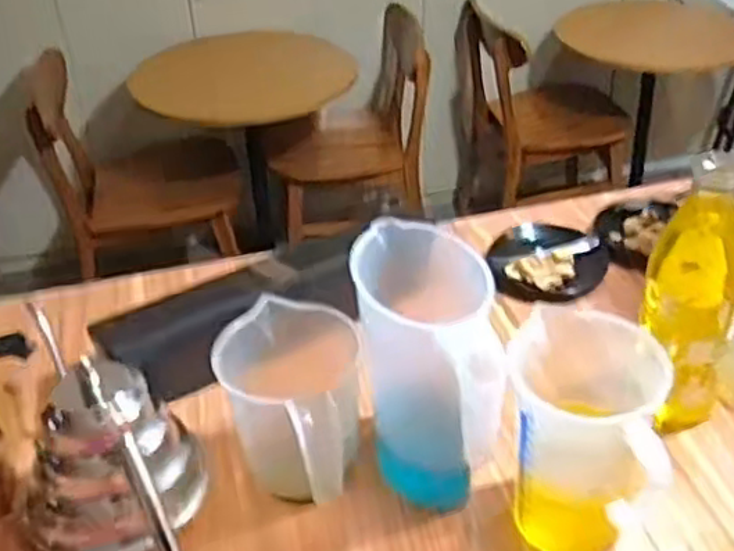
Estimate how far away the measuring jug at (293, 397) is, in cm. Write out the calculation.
Edge pixels: (281, 296), (282, 500)
True size: about 17.0 cm
Apparent size = sqrt((282 - 281)^2 + (500 - 296)^2) = 204 px
Focal length: about 830 px
Distance = focal length * true size / apparent size = 830 * 17.0 / 204 = 69.2 cm
